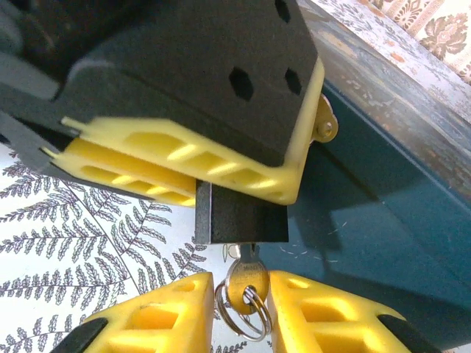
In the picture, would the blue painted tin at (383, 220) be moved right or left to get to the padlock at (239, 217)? left
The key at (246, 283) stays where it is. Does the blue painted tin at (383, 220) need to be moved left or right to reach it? left
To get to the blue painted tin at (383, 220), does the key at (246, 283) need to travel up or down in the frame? up
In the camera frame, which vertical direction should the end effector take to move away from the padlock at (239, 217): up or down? down
